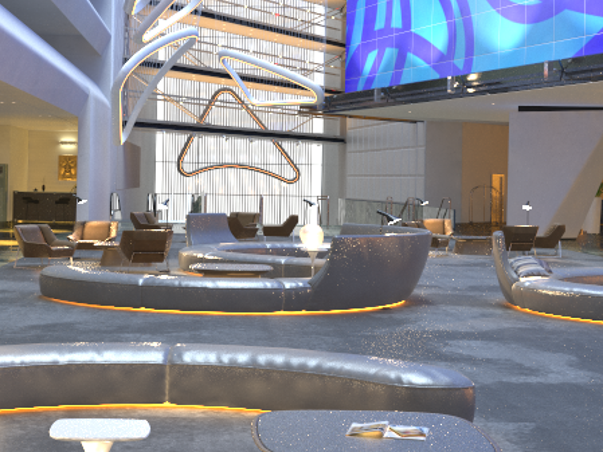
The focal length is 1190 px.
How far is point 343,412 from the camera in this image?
6602mm

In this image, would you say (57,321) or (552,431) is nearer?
(552,431)

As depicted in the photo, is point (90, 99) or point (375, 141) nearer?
point (90, 99)

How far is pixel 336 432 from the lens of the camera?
6.07 metres

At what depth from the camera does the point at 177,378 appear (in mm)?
8456

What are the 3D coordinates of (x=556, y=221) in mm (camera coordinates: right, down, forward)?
(7728, -141, 36854)

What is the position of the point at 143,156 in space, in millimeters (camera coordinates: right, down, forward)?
(-8442, -3717, 62889)

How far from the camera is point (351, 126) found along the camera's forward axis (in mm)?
63039

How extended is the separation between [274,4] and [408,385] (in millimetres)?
51191

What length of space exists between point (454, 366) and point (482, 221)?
136 feet

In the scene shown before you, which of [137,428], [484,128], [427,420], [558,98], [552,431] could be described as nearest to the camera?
[137,428]

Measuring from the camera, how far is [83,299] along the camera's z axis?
49.2ft

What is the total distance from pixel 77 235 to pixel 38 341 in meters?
12.1

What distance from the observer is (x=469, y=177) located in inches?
2007

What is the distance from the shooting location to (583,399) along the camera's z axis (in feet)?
31.1

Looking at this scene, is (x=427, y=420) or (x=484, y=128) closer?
(x=427, y=420)

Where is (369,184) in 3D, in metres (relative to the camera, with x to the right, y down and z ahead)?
(3.36, -2.07, 59.12)

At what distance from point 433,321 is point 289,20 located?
4590cm

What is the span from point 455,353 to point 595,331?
2.74 metres

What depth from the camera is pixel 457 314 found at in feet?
50.0

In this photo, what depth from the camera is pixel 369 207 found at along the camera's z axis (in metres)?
59.0

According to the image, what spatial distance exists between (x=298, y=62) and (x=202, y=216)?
37.9m

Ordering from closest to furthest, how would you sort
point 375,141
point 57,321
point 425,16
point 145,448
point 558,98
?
point 145,448, point 57,321, point 558,98, point 425,16, point 375,141
